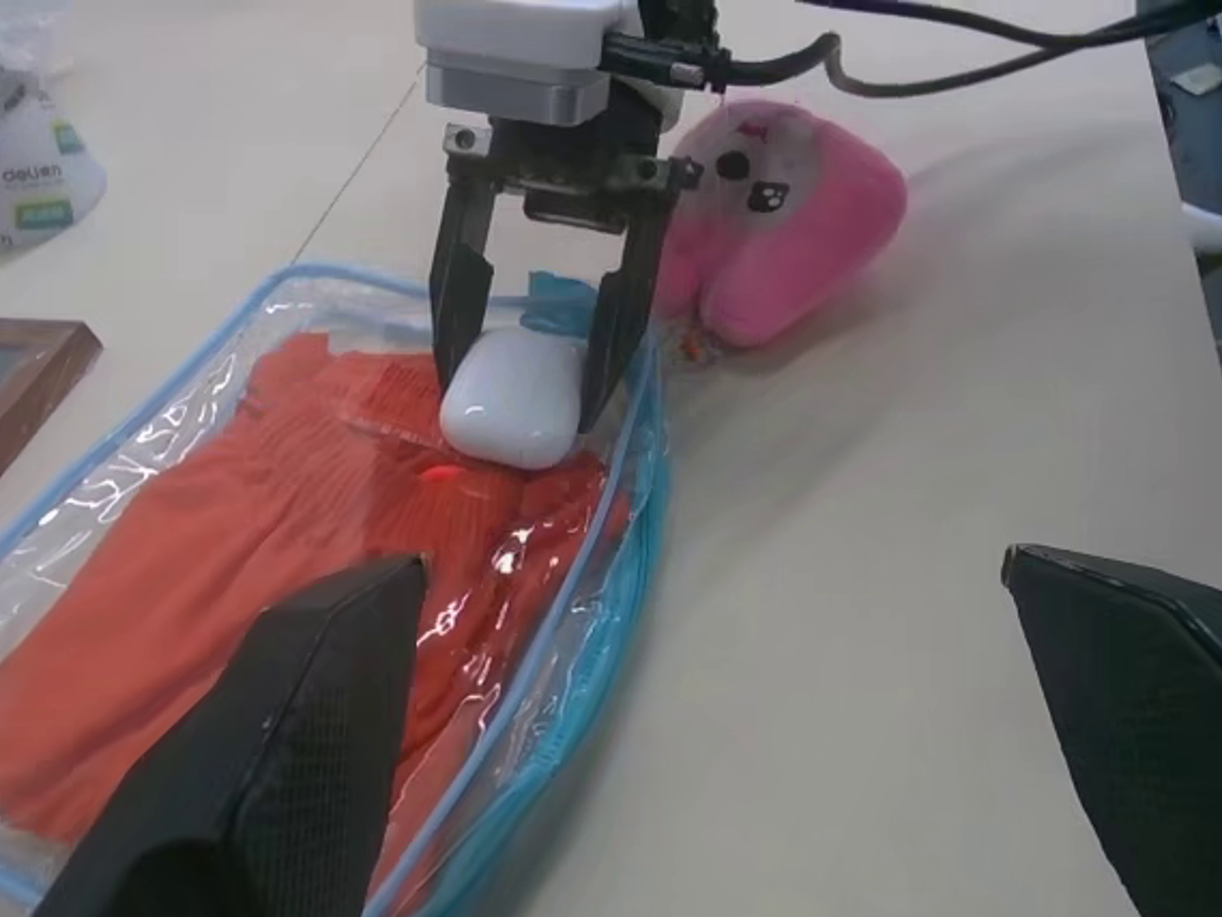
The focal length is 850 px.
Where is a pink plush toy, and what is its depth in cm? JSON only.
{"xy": [797, 202], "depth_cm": 30.5}
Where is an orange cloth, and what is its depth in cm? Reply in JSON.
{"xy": [329, 473], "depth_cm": 27.5}
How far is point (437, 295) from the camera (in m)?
0.26
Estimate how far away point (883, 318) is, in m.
0.32
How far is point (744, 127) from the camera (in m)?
0.31
